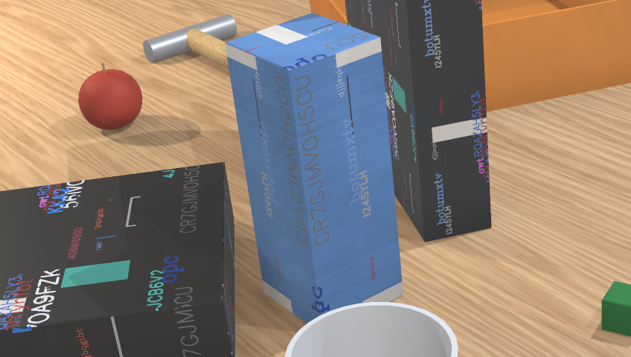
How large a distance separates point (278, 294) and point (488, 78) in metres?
0.35

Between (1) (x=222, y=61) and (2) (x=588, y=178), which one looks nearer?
(2) (x=588, y=178)

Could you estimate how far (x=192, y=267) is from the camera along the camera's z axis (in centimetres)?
74.5

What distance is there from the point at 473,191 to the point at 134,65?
556 millimetres

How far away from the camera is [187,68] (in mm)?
1233

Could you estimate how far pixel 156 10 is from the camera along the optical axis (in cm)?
143.2

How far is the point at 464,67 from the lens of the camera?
789mm

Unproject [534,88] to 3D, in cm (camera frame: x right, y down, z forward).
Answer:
(20.7, -8.5, 104.5)

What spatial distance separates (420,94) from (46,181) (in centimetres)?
39.8

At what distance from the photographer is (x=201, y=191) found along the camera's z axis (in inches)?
33.20

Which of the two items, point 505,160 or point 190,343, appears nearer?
point 190,343

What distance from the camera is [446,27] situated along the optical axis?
0.77 meters

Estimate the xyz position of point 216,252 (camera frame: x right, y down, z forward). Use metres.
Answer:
(-0.068, 0.051, 0.759)

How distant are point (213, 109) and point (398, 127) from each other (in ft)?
1.04

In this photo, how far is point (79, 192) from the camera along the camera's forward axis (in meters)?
0.86

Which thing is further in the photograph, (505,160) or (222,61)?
(222,61)

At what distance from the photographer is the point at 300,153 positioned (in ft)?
2.26
